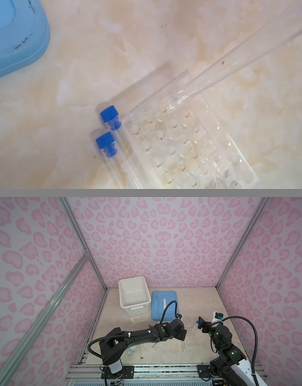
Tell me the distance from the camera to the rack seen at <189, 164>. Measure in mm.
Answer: 225 mm
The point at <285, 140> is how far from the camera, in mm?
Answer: 280 mm
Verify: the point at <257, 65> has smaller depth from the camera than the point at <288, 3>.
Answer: yes
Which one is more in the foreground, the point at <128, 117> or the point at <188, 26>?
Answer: the point at <128, 117>
